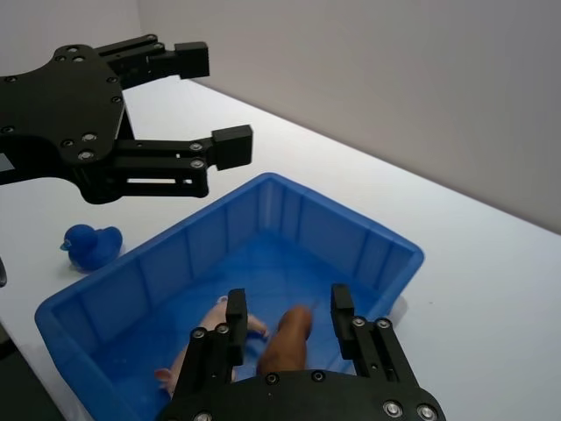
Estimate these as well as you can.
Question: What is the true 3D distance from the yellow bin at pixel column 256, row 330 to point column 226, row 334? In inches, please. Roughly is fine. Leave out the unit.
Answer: Can't see any yellow bin.

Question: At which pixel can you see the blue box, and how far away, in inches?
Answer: column 324, row 230, 14 inches

